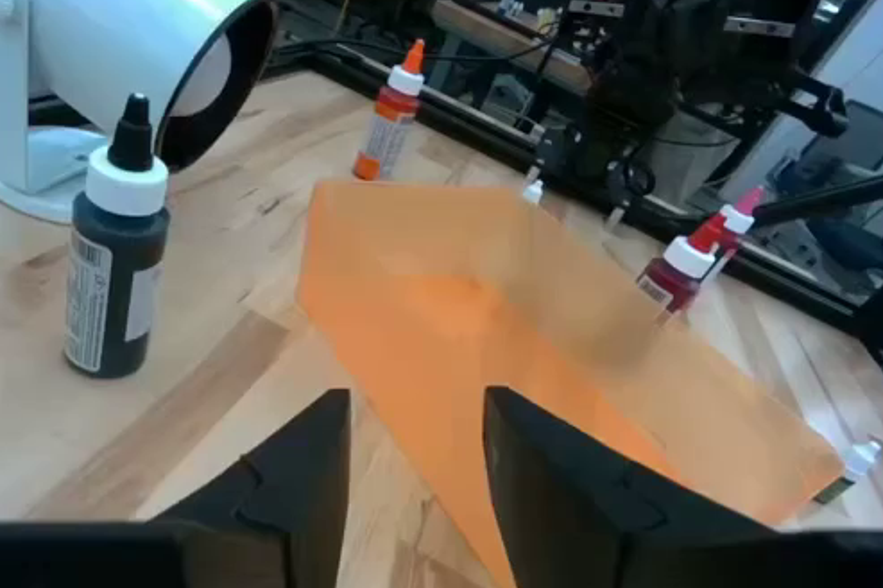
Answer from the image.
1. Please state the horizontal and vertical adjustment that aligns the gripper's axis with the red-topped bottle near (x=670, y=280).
Right by 186 millimeters and down by 52 millimeters.
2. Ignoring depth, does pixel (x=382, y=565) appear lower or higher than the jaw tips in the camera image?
Lower.
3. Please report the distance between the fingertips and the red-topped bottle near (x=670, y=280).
330 millimeters.
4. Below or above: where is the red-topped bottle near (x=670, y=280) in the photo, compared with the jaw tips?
Above.
